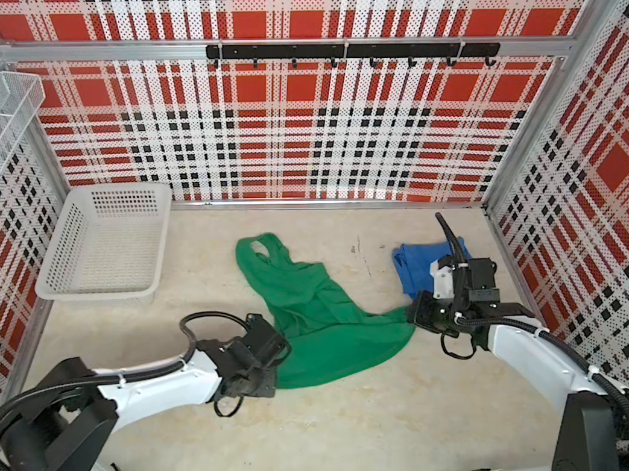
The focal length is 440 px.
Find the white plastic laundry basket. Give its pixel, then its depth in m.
(107, 242), 1.152 m
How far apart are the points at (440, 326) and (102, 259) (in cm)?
79.0
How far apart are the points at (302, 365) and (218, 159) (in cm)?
57.7
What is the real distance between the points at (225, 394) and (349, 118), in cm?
74.3
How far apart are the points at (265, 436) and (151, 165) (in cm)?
74.4
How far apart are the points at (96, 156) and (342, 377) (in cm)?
82.3
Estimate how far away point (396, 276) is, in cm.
108.3
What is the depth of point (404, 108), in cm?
106.2
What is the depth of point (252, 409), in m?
0.878
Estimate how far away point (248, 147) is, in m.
1.154
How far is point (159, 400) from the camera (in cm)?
52.3
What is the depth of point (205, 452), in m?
0.825
